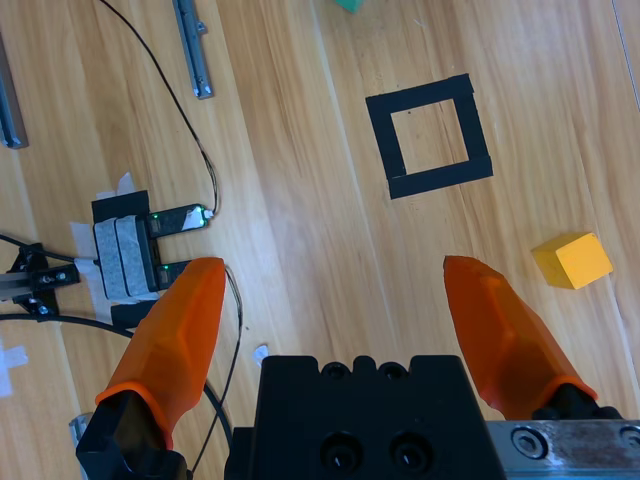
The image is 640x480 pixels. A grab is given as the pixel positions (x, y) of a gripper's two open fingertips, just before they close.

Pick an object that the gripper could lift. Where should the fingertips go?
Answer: [[545, 296], [578, 223]]

